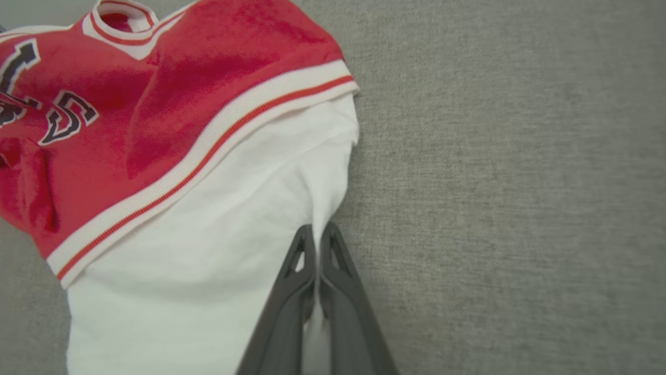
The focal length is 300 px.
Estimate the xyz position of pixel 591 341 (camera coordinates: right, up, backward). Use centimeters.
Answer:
(7.3, -4.3, -8.5)

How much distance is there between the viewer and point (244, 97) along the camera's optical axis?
12.3 cm

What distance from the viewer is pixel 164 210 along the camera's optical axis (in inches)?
4.77

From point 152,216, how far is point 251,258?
51 mm

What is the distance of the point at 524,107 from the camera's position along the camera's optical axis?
115mm

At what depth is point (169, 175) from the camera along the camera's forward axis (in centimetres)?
12.4

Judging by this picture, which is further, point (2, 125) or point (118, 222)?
point (2, 125)

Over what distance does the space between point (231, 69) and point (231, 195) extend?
0.055 m

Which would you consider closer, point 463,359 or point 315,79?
point 463,359

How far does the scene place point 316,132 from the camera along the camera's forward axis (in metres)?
0.120

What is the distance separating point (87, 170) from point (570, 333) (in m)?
0.207

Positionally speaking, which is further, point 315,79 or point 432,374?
point 315,79

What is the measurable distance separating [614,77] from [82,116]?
0.248 meters

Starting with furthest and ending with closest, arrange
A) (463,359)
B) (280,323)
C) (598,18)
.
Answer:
(598,18), (463,359), (280,323)

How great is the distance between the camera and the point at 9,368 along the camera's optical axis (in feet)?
0.404

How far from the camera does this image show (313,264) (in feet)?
0.263

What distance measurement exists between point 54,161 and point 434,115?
197mm

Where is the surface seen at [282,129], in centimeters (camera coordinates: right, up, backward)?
(-2.1, 2.4, -12.0)

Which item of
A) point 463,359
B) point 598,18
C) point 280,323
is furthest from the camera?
point 598,18

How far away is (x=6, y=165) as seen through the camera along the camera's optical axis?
0.483ft

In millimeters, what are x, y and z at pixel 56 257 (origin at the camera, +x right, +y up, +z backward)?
(-122, -31, -118)

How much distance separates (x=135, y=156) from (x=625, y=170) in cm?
18.8

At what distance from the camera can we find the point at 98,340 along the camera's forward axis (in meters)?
0.108
